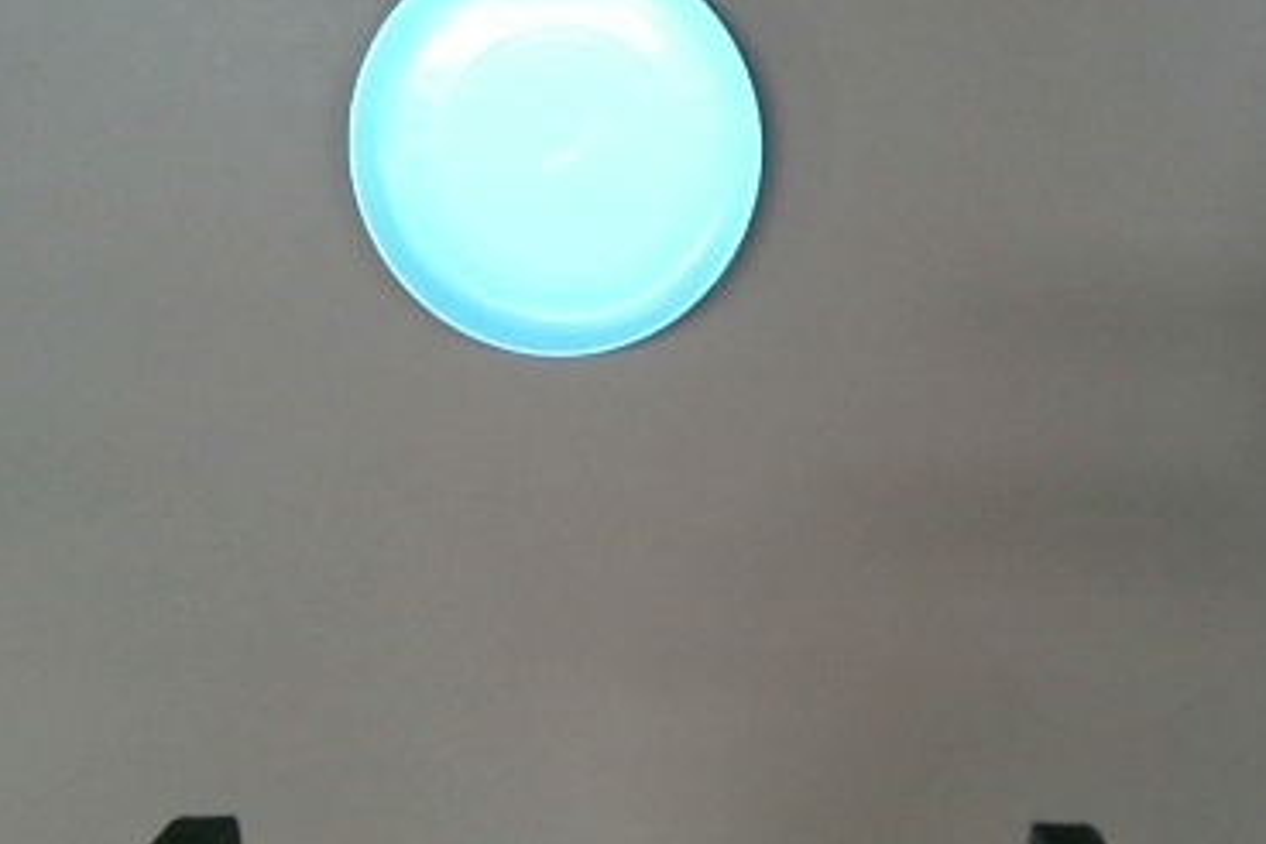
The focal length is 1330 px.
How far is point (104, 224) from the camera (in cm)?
62.7
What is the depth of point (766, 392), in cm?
62.5
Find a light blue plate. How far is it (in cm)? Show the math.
Location: (557, 108)
Edge pixels: (351, 145), (759, 145)
Span in the image = 759 - 351 = 408 px
True span ~ 18.4 cm
Depth = focal length * true span / span in the image = 1330 * 18.4 / 408 = 60.0 cm
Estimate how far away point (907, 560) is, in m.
0.639
